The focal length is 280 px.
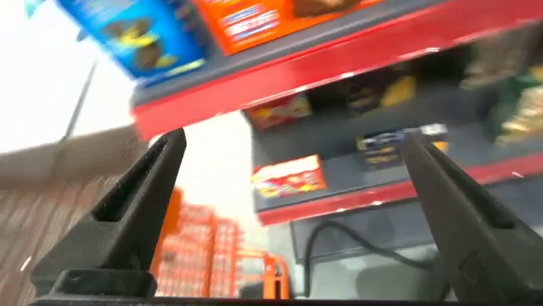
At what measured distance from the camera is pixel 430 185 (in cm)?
9.6

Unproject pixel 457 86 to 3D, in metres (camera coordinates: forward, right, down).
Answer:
(0.711, 0.473, -0.181)

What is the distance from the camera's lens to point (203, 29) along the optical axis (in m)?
0.318

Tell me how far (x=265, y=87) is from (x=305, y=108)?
0.508 m

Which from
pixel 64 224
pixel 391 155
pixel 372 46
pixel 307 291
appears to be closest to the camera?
pixel 372 46

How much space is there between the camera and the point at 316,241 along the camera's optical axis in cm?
116.2

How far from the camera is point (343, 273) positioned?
1109 millimetres

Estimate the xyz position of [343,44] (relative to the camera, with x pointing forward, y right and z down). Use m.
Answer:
(0.274, 0.070, -0.111)

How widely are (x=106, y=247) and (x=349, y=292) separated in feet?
3.805

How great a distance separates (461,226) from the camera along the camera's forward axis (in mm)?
80

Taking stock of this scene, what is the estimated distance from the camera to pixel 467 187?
0.277ft

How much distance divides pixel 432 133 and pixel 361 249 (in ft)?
2.226

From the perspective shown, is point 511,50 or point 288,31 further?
point 511,50

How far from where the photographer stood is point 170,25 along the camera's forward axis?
10.63 inches

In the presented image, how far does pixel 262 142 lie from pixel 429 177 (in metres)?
0.744

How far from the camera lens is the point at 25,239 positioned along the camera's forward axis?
0.508 meters

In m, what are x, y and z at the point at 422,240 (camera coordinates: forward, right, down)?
(1.027, 0.554, 0.304)

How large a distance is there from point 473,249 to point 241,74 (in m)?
0.267

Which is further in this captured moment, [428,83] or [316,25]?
[428,83]

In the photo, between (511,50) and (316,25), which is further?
(511,50)

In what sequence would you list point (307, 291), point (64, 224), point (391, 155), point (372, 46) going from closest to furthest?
point (372, 46) → point (64, 224) → point (391, 155) → point (307, 291)

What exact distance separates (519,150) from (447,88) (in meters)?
0.215

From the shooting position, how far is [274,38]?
0.301 meters
